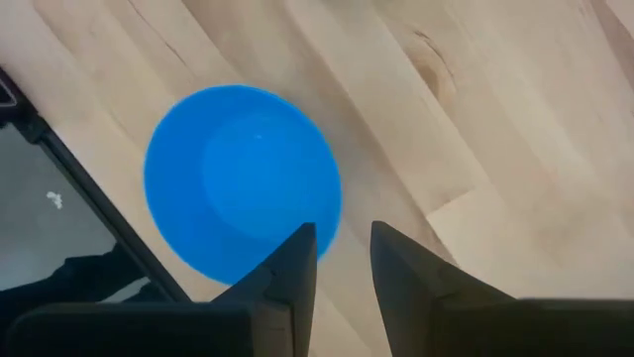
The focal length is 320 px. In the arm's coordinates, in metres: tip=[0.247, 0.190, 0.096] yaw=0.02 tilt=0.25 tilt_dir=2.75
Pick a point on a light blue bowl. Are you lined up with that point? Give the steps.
Light blue bowl: pixel (243, 178)
Going straight down, the gripper lands at: (369, 168)
Offset right in the picture ≈ -0.087 m
Offset up in the picture ≈ -0.011 m
Picture right, in the arm's axes = (cos(yaw), sin(yaw)) = (cos(0.02), sin(0.02)) = (1.000, 0.020)
Picture up, in the arm's axes = (-sin(yaw), cos(yaw)) = (-0.020, 1.000)
Move = offset right · picture right + offset up · picture up = -0.087 · (1.000, 0.020) + (-0.011) · (-0.020, 1.000) = (-0.087, -0.013) m
New position = tip + move = (0.247, 0.190) + (-0.087, -0.013) = (0.160, 0.177) m
Distance to move = √((-0.087)² + (-0.013)²) = 0.088 m
Lined up (within 0.02 m)? 0.088 ≥ 0.02, so no
